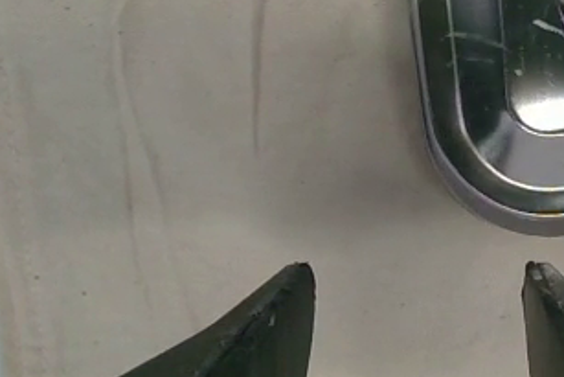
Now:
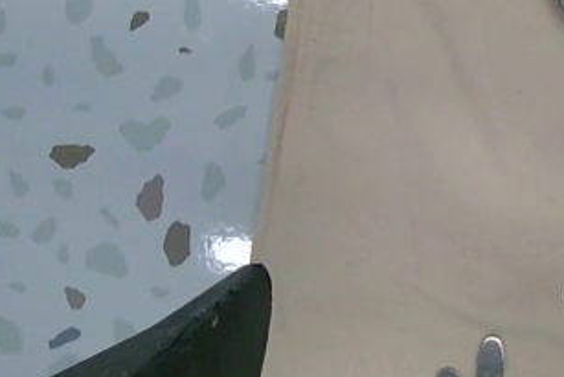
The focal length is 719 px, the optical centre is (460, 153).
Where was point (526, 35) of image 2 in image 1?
[401, 214]
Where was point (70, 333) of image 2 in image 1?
out of view
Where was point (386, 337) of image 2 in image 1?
out of view
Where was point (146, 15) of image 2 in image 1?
out of view
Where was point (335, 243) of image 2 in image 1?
out of view
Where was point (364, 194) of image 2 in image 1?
out of view
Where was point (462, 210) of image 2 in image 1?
out of view
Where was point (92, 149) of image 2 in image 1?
out of view
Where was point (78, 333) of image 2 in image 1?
out of view
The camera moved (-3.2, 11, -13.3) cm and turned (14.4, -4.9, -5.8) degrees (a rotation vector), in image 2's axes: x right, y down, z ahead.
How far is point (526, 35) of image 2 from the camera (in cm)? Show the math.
In image 1: (401, 214)
Lens distortion: small
Corrected for the turn = (401, 214) rotated by (-14.4, 4.9, 5.8) degrees = (446, 400)
Shift in y = 400 - 35 = 365 px
Pixels from centre = 400 - 153 = 247 px
Depth = (focal length * move down - pixels from centre * move ahead) / shift = (719 * 11 - 247 * (-13.3)) / 365 = (7909 - (-3285.1)) / 365 = 11194.1 / 365 = 30.7 cm
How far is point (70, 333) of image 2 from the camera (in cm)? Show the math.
In image 1: out of view, so can't triangulate
Depth ~ 32.5 cm
